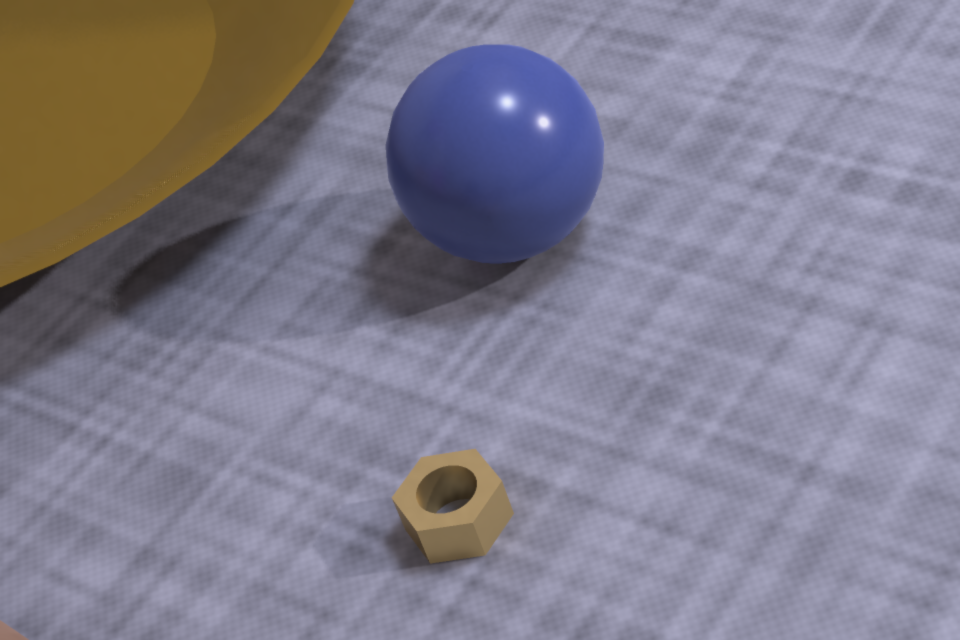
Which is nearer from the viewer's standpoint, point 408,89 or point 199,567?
point 199,567

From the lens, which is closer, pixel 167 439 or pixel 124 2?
pixel 167 439

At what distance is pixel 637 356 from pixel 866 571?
6.3 centimetres

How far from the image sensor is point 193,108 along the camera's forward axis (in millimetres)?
426

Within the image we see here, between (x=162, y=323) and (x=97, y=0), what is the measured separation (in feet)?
0.39

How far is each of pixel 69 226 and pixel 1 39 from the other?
90mm

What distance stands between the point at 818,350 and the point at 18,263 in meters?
0.15

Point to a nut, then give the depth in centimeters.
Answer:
[447,487], 32.8 centimeters

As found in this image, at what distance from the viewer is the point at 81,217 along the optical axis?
0.40 m

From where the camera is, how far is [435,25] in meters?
0.43

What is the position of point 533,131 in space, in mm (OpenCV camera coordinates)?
(9, -33, 344)

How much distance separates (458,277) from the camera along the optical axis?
1.220 ft

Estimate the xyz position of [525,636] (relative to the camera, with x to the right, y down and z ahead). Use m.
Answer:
(0.007, 0.049, 0.307)

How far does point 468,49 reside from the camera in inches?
14.04

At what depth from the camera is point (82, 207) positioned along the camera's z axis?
16.10 inches

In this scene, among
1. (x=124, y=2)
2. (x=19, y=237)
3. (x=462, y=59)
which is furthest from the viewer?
(x=124, y=2)

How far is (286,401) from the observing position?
1.178 feet

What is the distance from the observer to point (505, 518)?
0.32 metres
